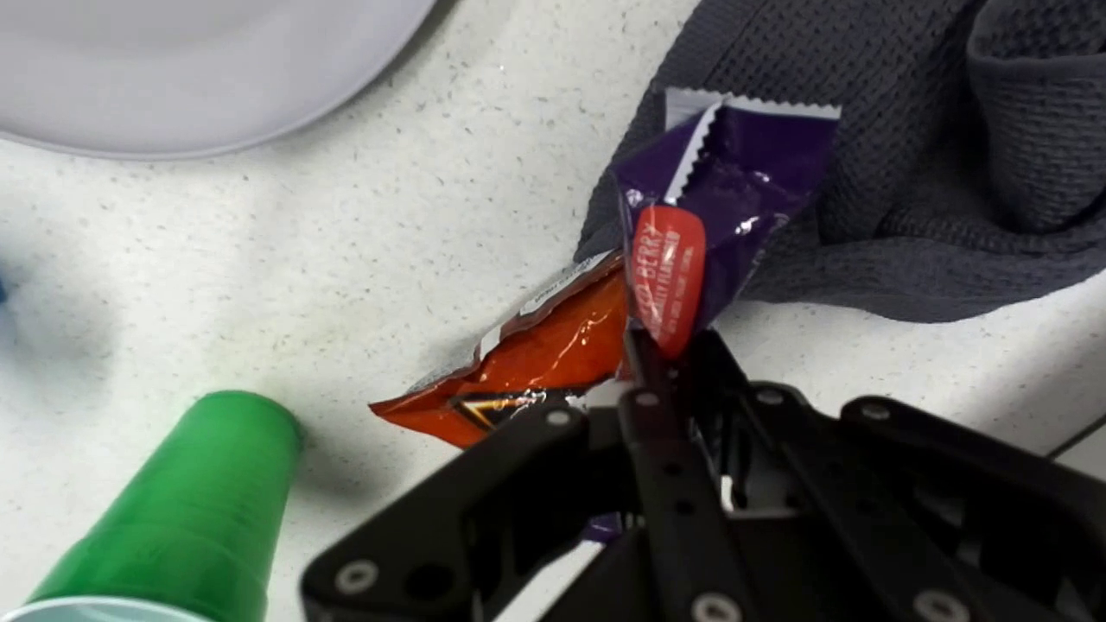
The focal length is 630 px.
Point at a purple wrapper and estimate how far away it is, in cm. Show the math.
Location: (731, 169)
Edge pixels: (644, 148), (766, 243)
Size in the image = √((766 - 644)² + (243 - 148)²) = 155 px
Actual size ≈ 3.5 cm
Depth = focal length · actual size / size in the image = 630 · 3.5 / 155 = 14.2 cm
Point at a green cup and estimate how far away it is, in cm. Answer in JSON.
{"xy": [170, 562], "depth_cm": 23.1}
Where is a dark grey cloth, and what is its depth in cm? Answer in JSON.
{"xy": [950, 227], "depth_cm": 24.1}
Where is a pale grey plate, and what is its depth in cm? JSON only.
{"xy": [143, 79], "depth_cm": 22.0}
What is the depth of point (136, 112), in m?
0.224
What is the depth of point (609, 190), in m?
0.253
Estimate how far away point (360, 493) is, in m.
0.369
